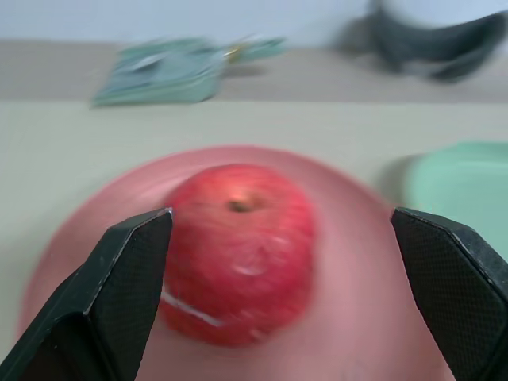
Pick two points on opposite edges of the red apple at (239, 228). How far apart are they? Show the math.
Physical size ≈ 7.8 cm
Edge pixels: (234, 345), (243, 163)
Size in the image = √((243 - 234)² + (345 - 163)²) = 182 px
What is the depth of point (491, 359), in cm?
6.0
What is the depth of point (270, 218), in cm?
12.4
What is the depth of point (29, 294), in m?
0.143
